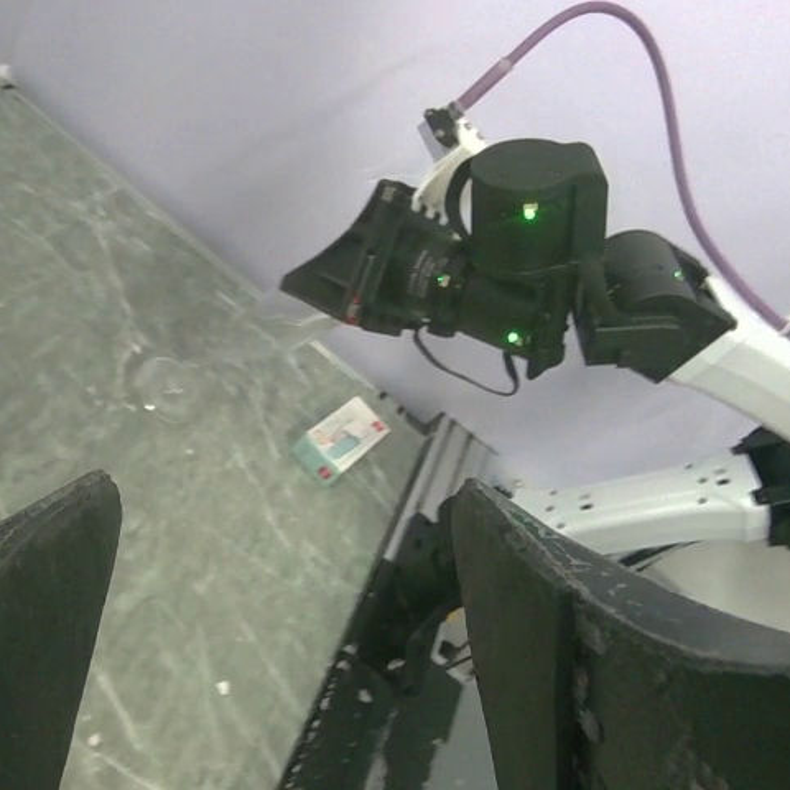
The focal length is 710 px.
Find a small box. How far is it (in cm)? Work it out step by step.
Location: (336, 443)
Endpoints: (323, 420), (356, 460)
Apparent size = sqrt((356 - 323)**2 + (460 - 420)**2) = 52 px
Real size ~ 5.5 cm
Distance from the camera = focal length * real size / apparent size = 710 * 5.5 / 52 = 75.1 cm
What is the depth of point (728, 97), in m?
0.629
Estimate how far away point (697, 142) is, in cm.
65.6
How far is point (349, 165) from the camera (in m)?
0.792
